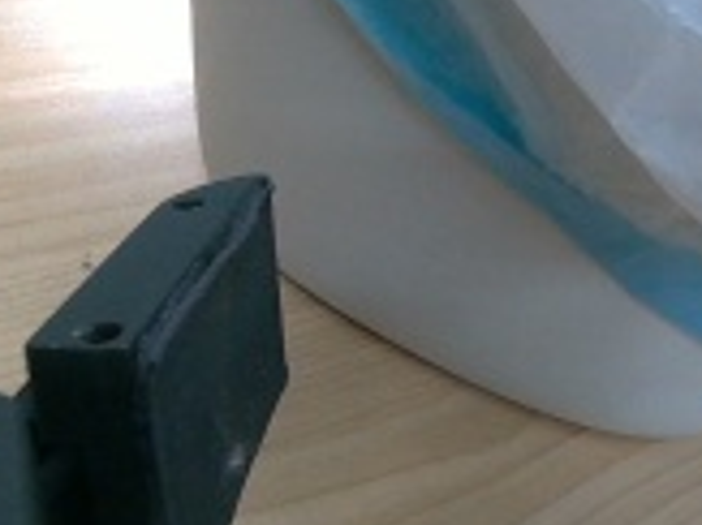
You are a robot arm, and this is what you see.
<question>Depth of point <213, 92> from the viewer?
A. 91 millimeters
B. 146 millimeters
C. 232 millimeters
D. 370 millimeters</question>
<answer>C</answer>
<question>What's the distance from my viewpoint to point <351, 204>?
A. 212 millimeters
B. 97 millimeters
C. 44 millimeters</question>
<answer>A</answer>
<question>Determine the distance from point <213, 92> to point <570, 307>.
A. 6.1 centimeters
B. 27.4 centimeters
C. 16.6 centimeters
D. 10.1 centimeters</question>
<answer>D</answer>
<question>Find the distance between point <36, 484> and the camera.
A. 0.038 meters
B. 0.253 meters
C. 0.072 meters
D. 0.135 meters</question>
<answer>C</answer>
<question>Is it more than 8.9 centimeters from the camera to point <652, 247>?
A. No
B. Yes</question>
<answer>B</answer>
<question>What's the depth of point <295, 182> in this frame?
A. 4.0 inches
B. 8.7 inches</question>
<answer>B</answer>
